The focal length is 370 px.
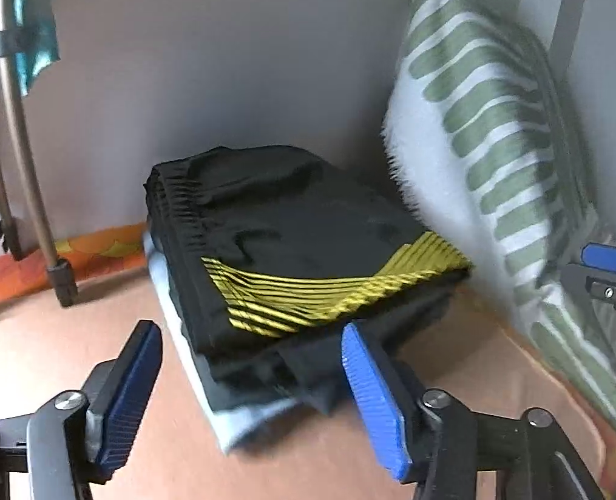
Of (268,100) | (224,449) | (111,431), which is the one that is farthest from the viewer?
(268,100)

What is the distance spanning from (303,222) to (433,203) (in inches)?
10.21

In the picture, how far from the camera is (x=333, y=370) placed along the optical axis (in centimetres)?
24.6

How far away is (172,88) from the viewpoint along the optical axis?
36.0cm

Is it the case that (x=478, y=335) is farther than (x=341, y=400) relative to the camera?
Yes

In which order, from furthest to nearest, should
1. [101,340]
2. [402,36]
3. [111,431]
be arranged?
[402,36] → [101,340] → [111,431]

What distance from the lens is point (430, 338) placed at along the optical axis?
40.0 centimetres

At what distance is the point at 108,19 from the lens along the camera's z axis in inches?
10.55

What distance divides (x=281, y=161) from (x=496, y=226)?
0.316m

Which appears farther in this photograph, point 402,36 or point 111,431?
point 402,36

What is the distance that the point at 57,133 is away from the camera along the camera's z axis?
0.991ft

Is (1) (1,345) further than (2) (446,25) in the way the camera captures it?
No

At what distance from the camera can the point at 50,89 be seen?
270 millimetres

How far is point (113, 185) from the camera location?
38.2 centimetres

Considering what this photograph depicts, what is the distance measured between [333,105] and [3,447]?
553mm

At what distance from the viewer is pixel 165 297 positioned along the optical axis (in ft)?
1.090

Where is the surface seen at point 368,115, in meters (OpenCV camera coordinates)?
(0.106, -0.222, 0.592)

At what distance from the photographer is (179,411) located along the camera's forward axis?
0.264 metres

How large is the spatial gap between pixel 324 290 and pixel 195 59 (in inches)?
11.12

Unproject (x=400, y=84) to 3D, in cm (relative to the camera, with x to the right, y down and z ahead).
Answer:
(14.3, -23.9, 50.1)

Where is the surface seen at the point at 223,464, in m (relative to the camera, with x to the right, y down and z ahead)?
(-0.057, 0.160, 0.240)

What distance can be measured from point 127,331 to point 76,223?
0.544 ft

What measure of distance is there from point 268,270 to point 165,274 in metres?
0.117
